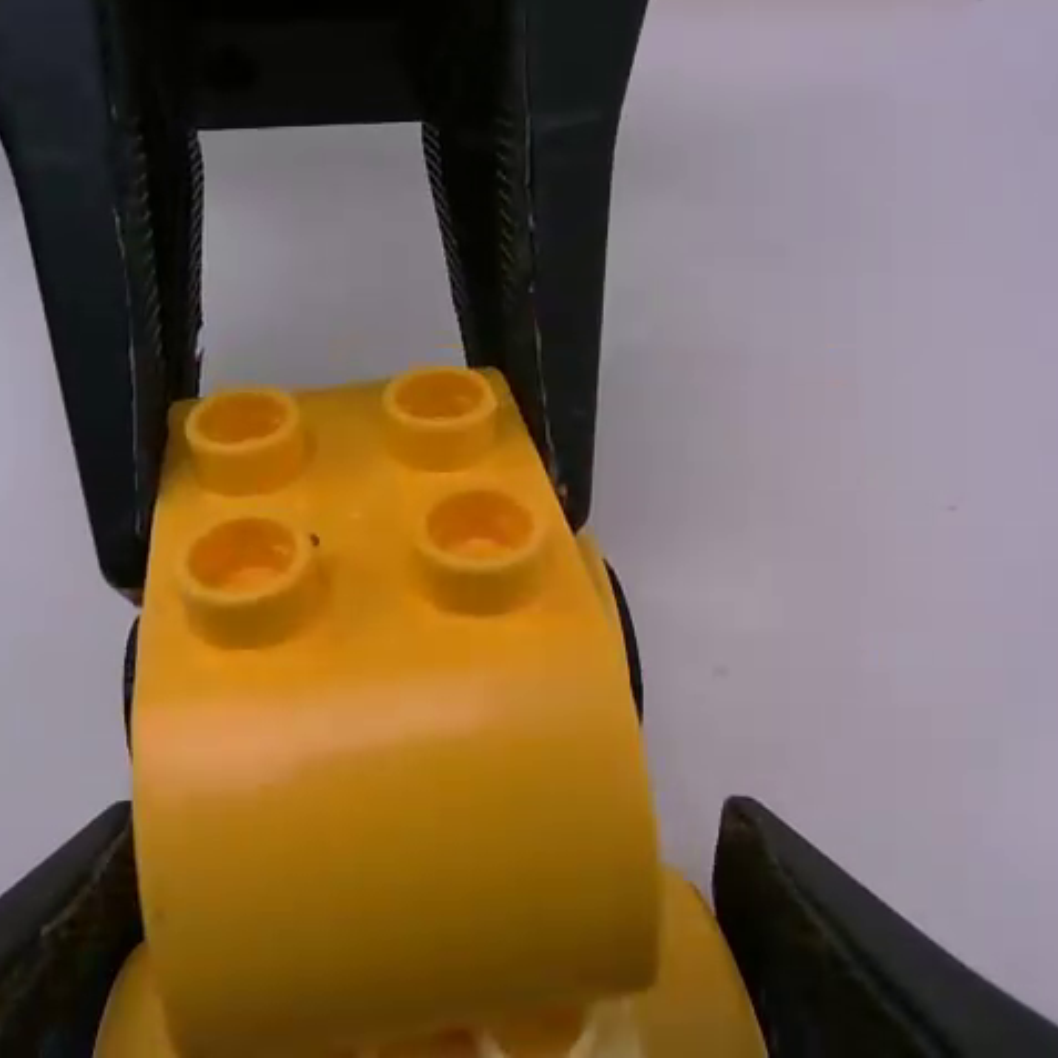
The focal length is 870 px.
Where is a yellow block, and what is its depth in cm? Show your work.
Position in the image: (398, 835)
Edge pixels: (134, 737), (626, 683)
Span in pixels = sqrt((626 - 134)^2 + (737 - 683)^2) = 495 px
Real span: about 3.4 cm
Distance from the camera = focal length * real span / span in pixels = 870 * 3.4 / 495 = 6.0 cm
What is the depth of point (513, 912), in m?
0.058
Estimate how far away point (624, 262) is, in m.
0.205
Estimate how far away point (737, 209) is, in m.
0.220
